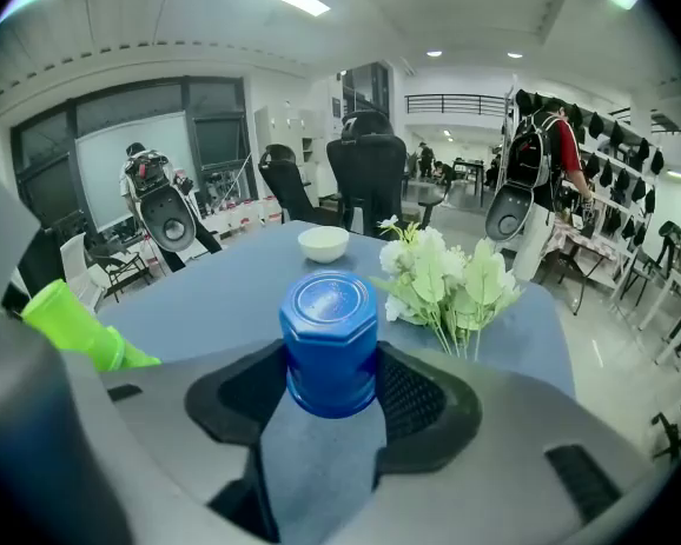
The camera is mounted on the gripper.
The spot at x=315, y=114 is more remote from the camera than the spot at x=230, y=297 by 219.4 cm.
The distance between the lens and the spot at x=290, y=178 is 102.8 cm.
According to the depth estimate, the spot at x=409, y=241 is 21.2 cm from the camera.
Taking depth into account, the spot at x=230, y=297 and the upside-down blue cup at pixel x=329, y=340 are 26.9 cm apart.
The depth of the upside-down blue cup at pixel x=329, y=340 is 7.4 cm.
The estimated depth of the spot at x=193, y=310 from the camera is 24.1 cm.
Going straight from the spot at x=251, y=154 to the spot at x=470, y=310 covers 347.7 cm.
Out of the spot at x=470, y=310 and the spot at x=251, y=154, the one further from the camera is the spot at x=251, y=154.
